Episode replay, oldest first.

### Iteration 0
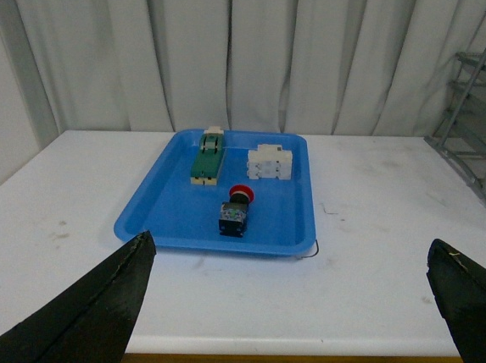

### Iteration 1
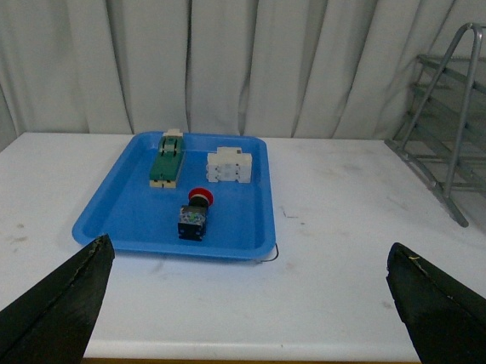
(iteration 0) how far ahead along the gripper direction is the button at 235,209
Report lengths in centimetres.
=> 29.5cm
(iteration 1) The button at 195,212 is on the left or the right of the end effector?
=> Left
